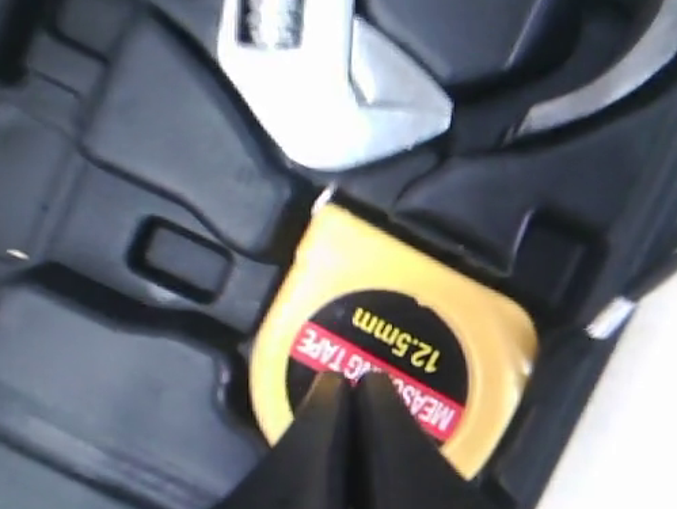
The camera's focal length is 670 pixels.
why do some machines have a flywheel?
it stores spinning energy so the machine runs more smoothly.
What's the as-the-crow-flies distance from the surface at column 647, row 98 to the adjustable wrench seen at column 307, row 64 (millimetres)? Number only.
72
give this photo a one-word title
toolkit
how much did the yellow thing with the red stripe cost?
can't tell from the photo
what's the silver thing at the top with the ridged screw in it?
an adjustable wrench
